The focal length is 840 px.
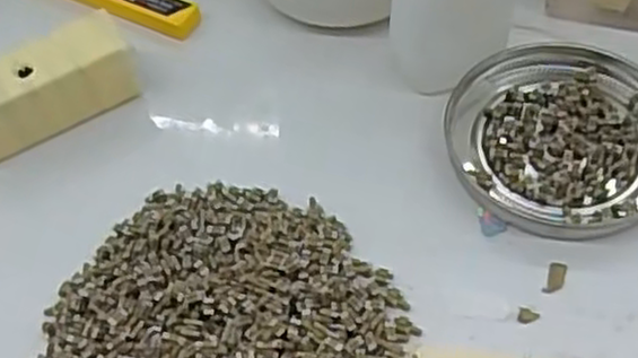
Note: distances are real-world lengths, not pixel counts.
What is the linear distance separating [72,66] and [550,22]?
0.596 feet

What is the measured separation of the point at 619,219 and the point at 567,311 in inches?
1.53

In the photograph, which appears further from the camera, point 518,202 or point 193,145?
point 193,145

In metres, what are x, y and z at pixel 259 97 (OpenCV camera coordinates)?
(-0.023, -0.031, 0.317)

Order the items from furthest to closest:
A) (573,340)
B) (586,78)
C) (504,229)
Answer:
(586,78) > (504,229) > (573,340)

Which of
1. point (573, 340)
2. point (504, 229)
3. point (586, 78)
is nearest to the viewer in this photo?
point (573, 340)

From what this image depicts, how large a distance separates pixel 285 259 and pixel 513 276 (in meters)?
0.07

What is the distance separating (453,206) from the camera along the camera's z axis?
0.28 meters

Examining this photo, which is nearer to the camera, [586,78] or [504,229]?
[504,229]

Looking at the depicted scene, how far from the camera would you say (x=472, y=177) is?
28.3cm

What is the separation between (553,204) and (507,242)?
0.84 inches

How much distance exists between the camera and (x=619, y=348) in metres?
0.25

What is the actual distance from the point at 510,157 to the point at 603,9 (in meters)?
0.08

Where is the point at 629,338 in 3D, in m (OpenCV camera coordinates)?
(0.092, 0.047, 0.249)

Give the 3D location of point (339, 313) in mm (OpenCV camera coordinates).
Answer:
(6, 40, 253)

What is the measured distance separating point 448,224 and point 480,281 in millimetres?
23

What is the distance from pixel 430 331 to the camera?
10.04 inches

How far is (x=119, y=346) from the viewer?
9.84 inches

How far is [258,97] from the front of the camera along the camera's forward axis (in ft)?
1.04

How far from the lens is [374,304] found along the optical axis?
10.11 inches

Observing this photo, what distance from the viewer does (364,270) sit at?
0.27m

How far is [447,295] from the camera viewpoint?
0.26 metres

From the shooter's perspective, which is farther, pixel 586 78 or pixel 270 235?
pixel 586 78
